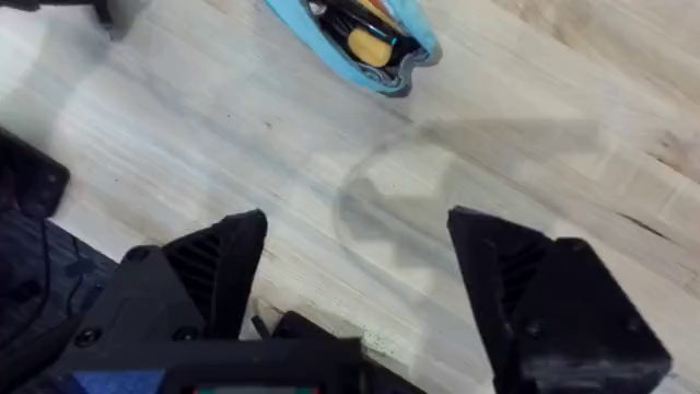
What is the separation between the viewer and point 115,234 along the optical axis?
0.470 m

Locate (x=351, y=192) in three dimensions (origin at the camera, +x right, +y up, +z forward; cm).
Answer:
(-0.3, -0.1, 42.3)

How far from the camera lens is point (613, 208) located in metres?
0.390

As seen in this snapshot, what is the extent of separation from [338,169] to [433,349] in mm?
225

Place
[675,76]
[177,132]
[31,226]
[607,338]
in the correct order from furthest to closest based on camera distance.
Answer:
[31,226] > [177,132] > [675,76] > [607,338]

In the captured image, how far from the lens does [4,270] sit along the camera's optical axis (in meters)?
1.561

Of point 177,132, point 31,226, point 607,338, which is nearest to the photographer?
point 607,338

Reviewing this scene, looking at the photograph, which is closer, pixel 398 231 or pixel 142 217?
pixel 398 231

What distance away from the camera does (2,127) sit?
0.465 m

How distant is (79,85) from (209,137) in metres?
0.160

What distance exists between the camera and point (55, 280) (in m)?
1.539

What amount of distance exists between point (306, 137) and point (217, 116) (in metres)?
0.100

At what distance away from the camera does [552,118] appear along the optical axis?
0.383m

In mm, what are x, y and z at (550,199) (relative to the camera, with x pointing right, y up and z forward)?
(194, -8, 397)

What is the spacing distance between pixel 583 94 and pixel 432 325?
0.910 feet

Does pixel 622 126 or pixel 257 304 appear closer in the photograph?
pixel 622 126

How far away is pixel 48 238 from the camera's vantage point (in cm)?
150.7

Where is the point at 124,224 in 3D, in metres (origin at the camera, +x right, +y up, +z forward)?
(-0.269, -0.039, 0.466)

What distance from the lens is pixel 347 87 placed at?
1.329 ft

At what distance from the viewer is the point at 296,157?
42.4cm

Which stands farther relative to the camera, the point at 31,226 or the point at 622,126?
the point at 31,226

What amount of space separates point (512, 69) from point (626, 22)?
0.342 feet

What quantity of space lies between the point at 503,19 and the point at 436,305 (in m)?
0.295
